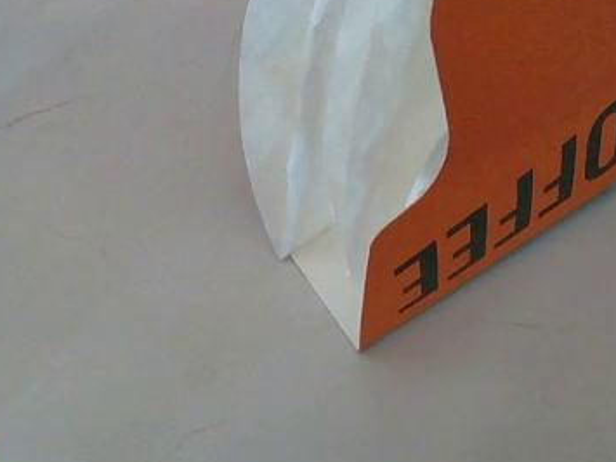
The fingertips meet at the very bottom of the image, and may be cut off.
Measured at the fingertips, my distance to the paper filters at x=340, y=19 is 94 millimeters.
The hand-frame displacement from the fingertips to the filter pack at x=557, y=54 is 52 millimeters right, 36 millimeters up and 81 millimeters forward.
